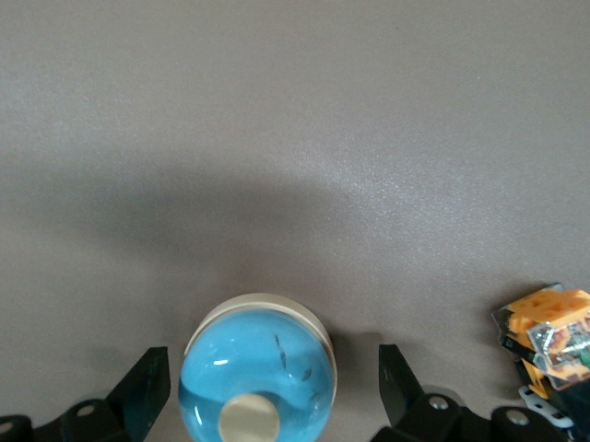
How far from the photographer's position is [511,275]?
0.150 m

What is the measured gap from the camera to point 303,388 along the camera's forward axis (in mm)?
121

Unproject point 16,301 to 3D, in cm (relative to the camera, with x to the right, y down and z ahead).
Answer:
(-12.4, 3.5, 15.5)

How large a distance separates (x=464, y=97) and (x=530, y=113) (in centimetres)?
2.8

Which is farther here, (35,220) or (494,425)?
(35,220)

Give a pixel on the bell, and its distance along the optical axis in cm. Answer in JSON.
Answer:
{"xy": [257, 372], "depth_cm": 11.9}

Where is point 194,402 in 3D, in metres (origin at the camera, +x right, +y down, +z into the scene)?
(-0.035, 0.062, 0.121)

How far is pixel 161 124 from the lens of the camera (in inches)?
5.92

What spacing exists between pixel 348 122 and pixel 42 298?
153 millimetres

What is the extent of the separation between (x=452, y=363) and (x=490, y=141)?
96 millimetres

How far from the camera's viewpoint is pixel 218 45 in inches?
5.83

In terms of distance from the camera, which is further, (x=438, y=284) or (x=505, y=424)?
(x=438, y=284)

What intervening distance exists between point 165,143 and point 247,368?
97mm

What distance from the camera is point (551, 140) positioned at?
0.147 metres

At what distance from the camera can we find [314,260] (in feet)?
0.499

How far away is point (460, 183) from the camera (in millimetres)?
149

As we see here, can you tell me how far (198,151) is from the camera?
151mm
